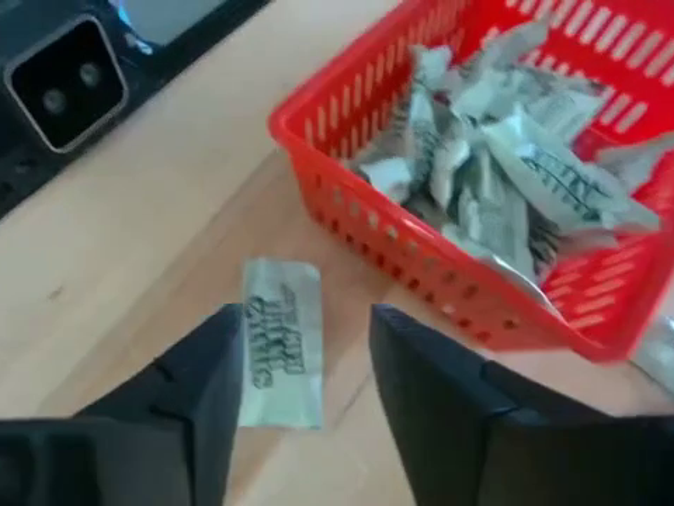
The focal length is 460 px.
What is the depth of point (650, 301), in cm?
11.4
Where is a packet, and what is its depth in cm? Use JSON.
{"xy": [281, 286], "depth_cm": 17.2}
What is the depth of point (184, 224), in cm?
18.6
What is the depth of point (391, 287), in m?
0.17
